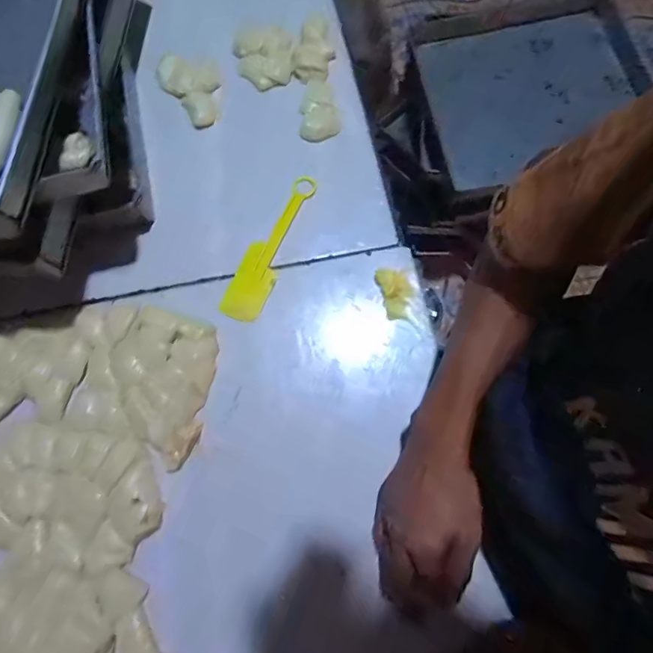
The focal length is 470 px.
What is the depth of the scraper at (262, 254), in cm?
54.1
